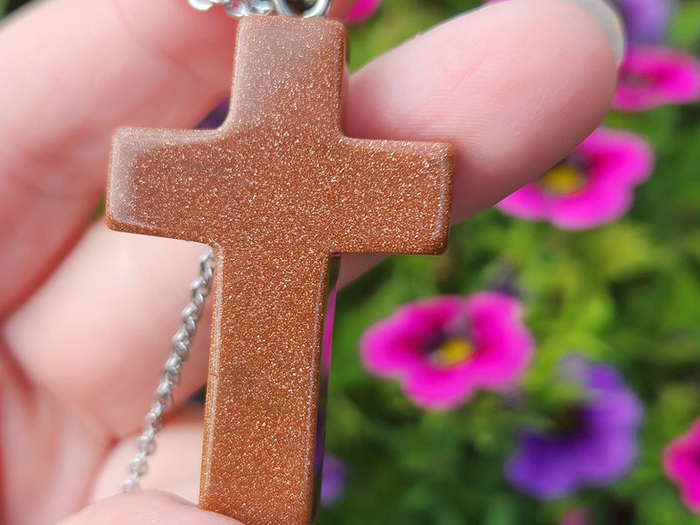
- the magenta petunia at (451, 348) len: 0.024 meters
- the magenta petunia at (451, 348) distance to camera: 0.230 meters
